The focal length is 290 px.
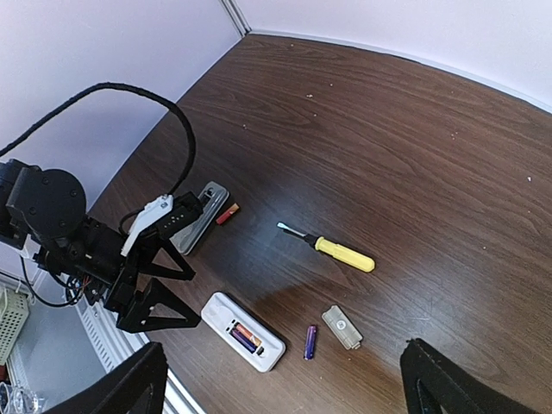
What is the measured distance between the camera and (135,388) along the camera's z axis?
0.223 ft

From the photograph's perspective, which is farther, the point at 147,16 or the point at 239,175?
the point at 147,16

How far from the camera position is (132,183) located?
2.042ft

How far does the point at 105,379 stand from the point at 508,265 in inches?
16.07

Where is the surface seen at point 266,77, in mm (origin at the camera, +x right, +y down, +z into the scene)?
(-32, -288, 618)

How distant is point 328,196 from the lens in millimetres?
428

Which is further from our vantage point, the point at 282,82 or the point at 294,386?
the point at 282,82

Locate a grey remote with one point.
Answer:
[203, 218]

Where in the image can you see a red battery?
[227,213]

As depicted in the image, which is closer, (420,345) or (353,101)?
(420,345)

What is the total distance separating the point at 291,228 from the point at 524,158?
0.381 metres

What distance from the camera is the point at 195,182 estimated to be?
1.776ft

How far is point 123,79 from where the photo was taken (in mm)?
616

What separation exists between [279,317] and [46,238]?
293 millimetres

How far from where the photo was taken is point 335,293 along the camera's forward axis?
1.180 feet

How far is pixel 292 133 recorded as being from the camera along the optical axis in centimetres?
50.9

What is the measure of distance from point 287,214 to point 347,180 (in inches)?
4.02

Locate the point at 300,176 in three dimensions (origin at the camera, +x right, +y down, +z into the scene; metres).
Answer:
(0.032, -0.045, 0.461)

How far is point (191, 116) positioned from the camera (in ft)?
2.138
